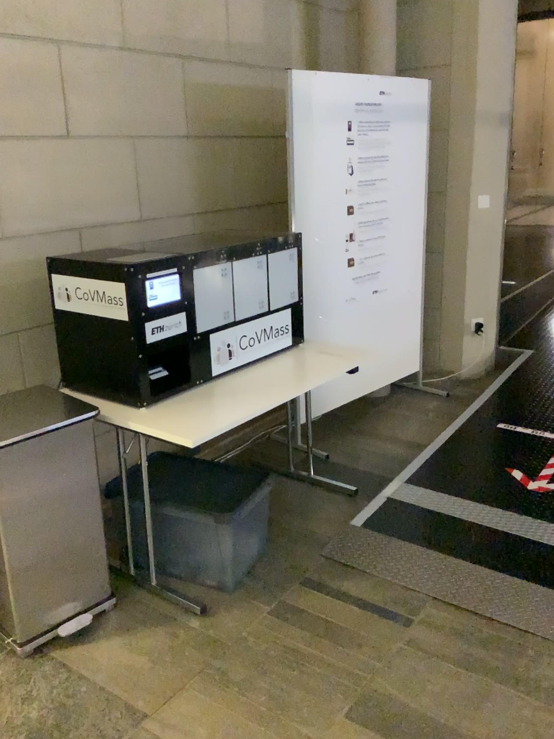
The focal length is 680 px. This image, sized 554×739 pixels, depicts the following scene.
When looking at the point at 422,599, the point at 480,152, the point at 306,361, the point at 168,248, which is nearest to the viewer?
the point at 422,599

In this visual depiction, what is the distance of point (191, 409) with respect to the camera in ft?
7.87

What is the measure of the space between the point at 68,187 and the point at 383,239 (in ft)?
6.11

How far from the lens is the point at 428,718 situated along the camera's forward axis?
6.49 ft

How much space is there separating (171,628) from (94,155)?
6.74 feet

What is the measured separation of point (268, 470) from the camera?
11.4 feet

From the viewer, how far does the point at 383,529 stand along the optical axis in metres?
2.93

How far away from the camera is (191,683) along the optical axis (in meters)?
2.12

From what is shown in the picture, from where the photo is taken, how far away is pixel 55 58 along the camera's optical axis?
2840 mm

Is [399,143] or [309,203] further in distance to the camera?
[399,143]

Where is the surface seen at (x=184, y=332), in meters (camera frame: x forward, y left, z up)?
(2.54, 0.34, 0.14)

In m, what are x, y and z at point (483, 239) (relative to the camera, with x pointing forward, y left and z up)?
(4.51, -1.36, 0.86)

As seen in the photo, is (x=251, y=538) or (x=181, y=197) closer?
(x=251, y=538)

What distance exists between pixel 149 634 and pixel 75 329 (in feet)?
3.63

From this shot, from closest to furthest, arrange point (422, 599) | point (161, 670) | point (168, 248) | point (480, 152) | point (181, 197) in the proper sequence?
1. point (161, 670)
2. point (422, 599)
3. point (168, 248)
4. point (181, 197)
5. point (480, 152)

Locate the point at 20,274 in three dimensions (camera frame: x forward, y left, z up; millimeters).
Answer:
(2854, 1081, 399)

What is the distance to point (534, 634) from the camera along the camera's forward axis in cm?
229

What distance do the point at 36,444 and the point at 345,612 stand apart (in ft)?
3.94

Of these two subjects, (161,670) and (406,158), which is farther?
(406,158)

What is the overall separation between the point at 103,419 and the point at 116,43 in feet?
5.96

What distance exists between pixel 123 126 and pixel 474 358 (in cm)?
281

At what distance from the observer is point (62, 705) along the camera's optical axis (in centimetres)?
205

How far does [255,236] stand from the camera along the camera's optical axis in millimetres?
3897
